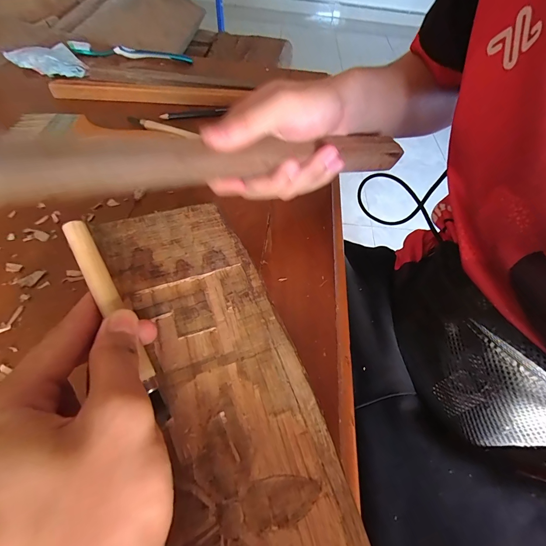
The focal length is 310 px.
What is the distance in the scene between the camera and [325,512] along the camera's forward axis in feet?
0.481

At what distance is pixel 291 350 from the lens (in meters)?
0.188

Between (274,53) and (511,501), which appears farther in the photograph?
(274,53)

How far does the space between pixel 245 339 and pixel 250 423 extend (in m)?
0.046

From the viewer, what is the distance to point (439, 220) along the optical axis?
1.190ft

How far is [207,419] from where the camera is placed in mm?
167

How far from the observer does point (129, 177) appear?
188mm

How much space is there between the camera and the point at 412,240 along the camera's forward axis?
412 millimetres

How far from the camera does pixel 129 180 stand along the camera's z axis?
189 mm

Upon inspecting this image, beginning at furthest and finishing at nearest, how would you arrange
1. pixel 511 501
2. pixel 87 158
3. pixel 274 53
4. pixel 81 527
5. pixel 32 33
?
1. pixel 274 53
2. pixel 32 33
3. pixel 511 501
4. pixel 87 158
5. pixel 81 527

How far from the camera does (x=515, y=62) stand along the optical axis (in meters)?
0.184

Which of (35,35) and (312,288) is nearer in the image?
(312,288)

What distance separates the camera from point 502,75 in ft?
0.640

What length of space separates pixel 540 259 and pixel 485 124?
0.106 meters

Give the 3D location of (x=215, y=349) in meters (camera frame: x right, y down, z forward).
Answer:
(-0.034, 0.046, 0.188)

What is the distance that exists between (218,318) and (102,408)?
92mm

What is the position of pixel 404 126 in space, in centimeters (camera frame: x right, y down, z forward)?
(14.5, -16.1, 32.0)

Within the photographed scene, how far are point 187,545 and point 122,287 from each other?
0.467 feet

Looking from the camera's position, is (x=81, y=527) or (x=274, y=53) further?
(x=274, y=53)

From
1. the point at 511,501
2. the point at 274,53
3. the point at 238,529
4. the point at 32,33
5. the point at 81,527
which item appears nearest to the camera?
the point at 81,527

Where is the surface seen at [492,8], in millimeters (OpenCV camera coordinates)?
(152, -183, 194)

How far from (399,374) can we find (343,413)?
12.9cm

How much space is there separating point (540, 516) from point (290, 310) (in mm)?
245
